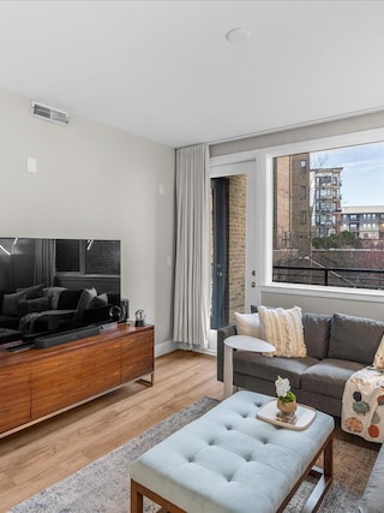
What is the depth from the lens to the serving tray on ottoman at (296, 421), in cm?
200.6
